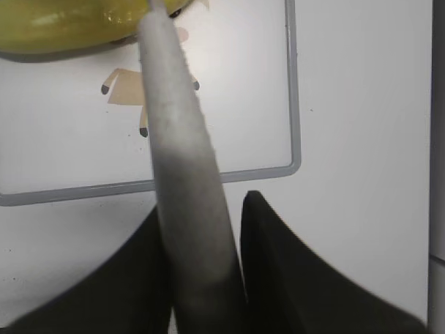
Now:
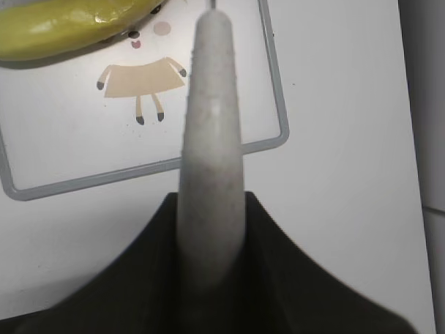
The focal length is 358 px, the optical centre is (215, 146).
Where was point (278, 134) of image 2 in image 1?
[288, 163]
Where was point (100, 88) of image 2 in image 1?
[105, 92]
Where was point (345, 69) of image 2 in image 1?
[369, 100]
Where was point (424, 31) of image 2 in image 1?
out of view
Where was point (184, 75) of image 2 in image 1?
[196, 87]
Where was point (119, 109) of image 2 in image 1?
[122, 117]
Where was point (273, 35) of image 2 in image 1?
[297, 53]
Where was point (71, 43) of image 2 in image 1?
[78, 41]
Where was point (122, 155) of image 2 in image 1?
[120, 167]
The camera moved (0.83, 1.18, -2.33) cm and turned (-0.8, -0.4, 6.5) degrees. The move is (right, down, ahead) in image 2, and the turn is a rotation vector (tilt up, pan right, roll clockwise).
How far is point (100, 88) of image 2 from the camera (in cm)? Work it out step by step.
Same point in image 1: (105, 92)
Lens distortion: small
Without the rotation = (105, 92) rotated by (0.8, 0.4, -6.5) degrees = (102, 100)
Parallax in y = 100 - 88 = 12 px
Pixels from centre = 100 - 146 = -46 px
Depth = (focal length · move down - pixels from centre · move ahead) / parallax = (358 · 1.18 - (-46) · (-2.33)) / 12 = (422.44 - 107.18) / 12 = 315.26 / 12 = 26.3 cm
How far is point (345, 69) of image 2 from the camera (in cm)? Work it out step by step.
Same point in image 1: (369, 100)
Lens distortion: small
Without the rotation = (369, 100) rotated by (0.8, 0.4, -6.5) degrees = (366, 77)
Parallax in x = 366 - 345 = 21 px
Pixels from centre = 366 - 215 = 151 px
Depth = (focal length · move right - pixels from centre · move ahead) / parallax = (358 · 0.83 - 151 · (-2.33)) / 21 = (297.14 - (-351.83)) / 21 = 648.97 / 21 = 30.9 cm
